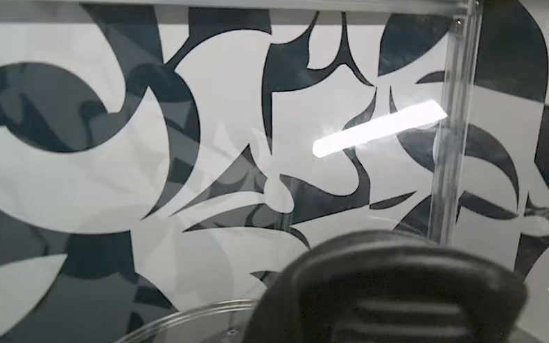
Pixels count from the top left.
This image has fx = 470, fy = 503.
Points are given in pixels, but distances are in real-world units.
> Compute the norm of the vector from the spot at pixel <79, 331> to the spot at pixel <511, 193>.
22.5 in.
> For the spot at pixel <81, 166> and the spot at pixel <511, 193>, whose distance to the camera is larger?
The spot at pixel <511, 193>.
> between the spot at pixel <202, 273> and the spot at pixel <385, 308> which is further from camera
The spot at pixel <202, 273>.
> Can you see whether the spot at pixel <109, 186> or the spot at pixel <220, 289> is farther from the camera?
The spot at pixel <220, 289>.
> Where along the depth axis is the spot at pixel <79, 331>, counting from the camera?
21.0 in.
